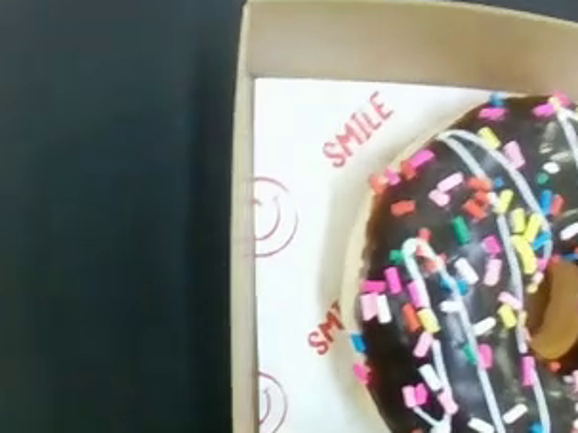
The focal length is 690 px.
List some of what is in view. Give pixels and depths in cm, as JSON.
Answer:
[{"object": "tray", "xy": [33, 220], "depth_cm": 15.3}]

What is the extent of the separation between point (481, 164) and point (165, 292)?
0.258ft

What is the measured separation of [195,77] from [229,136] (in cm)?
1.6

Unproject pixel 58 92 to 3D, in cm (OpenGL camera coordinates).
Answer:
(-5.3, 3.0, -15.2)

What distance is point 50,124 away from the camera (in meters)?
0.152

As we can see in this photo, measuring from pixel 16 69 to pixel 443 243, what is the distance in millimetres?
102

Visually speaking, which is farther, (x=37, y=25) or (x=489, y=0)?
(x=489, y=0)

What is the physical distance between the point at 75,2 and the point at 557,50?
112mm

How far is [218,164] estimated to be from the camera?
6.44 inches

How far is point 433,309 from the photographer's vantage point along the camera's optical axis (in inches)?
5.33

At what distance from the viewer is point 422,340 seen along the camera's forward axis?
0.445ft

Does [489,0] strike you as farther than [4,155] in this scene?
Yes

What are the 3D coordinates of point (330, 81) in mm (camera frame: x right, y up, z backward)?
(10, 31, -156)

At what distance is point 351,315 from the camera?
14.6 cm

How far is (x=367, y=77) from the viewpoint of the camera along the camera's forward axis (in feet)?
0.511

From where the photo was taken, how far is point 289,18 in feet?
0.447

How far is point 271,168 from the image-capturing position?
15.5 cm
